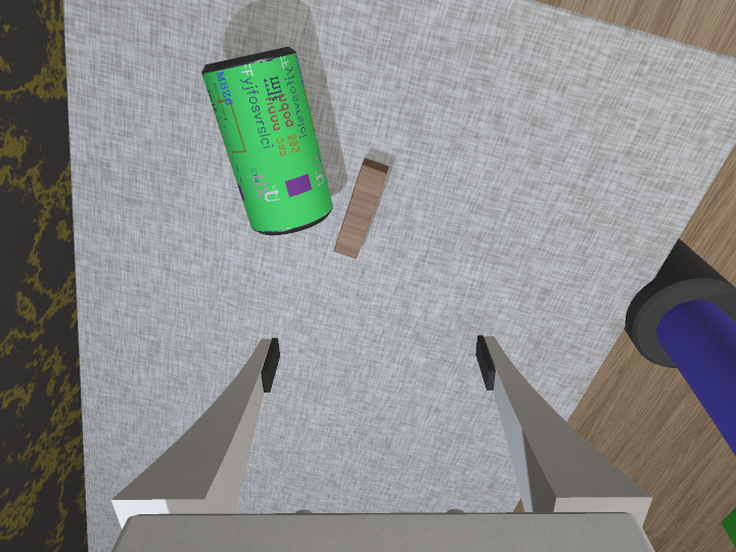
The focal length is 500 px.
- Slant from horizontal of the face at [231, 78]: 6 degrees
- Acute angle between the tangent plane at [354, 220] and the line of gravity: 90 degrees
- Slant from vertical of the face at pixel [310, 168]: 30 degrees
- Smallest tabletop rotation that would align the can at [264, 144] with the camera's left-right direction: 79 degrees
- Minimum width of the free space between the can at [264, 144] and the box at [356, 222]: 12 mm
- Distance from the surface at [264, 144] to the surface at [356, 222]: 101 mm
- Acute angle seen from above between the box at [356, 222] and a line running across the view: 72 degrees
